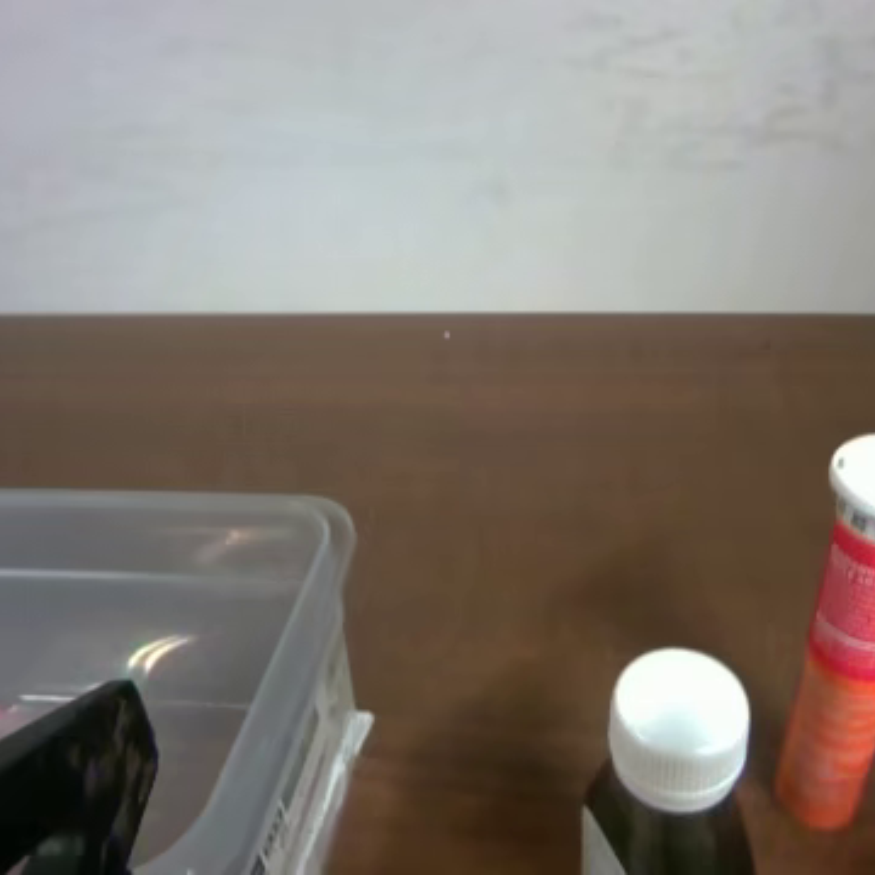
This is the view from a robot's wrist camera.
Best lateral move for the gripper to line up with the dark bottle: right.
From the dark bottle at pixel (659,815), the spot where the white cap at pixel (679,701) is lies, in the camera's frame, 4 mm to the right, 24 mm up and 1 mm forward.
